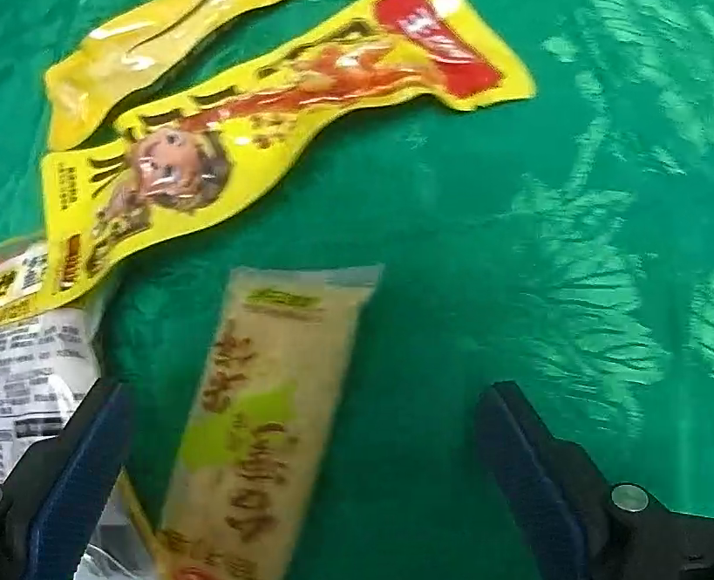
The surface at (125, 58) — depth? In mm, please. 183
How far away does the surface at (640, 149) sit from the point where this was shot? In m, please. 0.138
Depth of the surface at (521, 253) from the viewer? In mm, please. 138
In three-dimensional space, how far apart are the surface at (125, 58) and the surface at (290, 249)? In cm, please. 10.9
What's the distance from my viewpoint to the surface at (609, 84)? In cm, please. 14.7
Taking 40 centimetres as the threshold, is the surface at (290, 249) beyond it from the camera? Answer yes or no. no
